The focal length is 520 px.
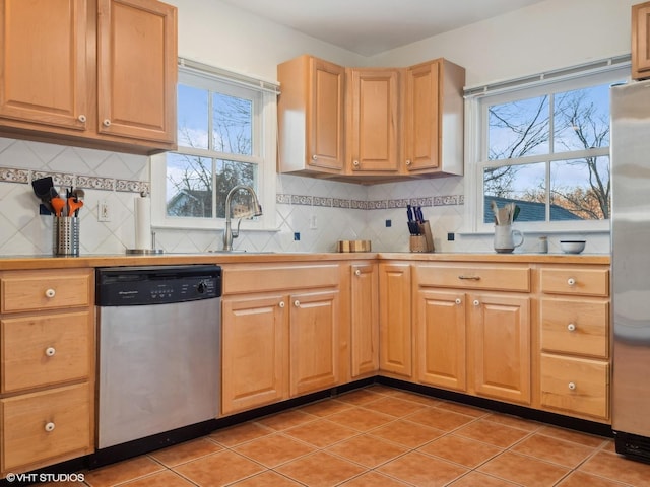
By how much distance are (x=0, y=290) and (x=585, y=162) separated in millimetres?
3156

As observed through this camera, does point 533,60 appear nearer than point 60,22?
No

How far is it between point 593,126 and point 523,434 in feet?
6.26

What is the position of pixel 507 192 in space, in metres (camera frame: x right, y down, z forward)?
(1.25, -0.35, 3.59)

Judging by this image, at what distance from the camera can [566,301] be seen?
8.51 feet

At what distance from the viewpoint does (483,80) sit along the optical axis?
362cm

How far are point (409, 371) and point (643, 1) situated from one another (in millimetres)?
2505

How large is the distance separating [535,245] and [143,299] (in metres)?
2.39

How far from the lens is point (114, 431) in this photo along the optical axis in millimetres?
2117

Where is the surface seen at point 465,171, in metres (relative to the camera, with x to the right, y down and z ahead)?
(0.99, -0.50, 3.69)

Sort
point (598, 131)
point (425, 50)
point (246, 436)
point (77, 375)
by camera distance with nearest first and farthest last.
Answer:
point (77, 375)
point (246, 436)
point (598, 131)
point (425, 50)

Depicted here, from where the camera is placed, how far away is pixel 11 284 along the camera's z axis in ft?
6.15

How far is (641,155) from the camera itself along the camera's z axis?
2.26 meters

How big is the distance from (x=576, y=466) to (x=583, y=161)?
187 centimetres

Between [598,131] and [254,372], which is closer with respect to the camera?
[254,372]

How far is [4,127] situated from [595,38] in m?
3.21

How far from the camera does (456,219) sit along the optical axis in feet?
12.2

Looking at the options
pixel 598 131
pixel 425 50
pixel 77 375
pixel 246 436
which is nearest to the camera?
pixel 77 375

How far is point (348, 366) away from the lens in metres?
3.17

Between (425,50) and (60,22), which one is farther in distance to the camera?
(425,50)

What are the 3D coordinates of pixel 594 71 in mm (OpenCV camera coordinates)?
(1602, -1023, 3111)

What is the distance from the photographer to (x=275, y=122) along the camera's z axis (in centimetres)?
360

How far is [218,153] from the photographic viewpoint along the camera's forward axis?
3.37m
